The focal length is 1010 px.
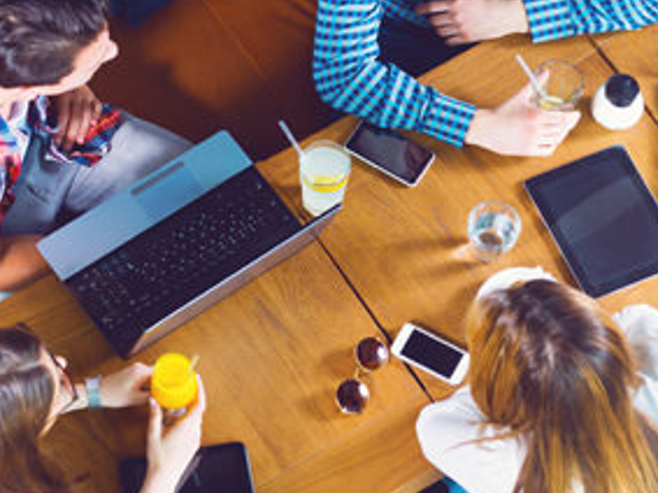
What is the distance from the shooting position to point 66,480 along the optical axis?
4.86ft

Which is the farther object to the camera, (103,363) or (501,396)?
(103,363)

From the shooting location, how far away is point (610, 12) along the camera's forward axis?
1.81 metres

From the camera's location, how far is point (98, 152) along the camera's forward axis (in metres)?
2.04

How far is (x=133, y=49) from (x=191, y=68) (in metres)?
0.14

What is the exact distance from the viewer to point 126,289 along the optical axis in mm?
1629

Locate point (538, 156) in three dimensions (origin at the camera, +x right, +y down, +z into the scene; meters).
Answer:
(0.37, -0.16, 1.74)

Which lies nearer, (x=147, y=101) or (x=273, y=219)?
(x=273, y=219)

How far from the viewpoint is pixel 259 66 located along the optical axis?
2275 mm

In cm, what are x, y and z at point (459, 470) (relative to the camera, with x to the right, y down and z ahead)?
(19, 32, 145)

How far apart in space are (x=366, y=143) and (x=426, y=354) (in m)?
0.40

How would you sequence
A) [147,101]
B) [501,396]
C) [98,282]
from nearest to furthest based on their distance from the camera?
[501,396] < [98,282] < [147,101]

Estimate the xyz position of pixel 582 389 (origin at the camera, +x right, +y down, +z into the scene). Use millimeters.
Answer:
(331, 186, 1298)

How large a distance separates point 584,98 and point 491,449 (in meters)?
0.70

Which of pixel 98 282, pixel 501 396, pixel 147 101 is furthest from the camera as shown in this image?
pixel 147 101

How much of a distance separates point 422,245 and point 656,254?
1.28 feet

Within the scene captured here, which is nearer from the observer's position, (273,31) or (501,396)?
(501,396)

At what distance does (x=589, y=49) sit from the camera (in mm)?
1829

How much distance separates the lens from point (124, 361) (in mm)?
1637

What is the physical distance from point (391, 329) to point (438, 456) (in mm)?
248

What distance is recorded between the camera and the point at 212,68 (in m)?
2.28

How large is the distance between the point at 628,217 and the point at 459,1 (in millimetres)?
535

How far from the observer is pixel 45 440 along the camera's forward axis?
5.23 ft
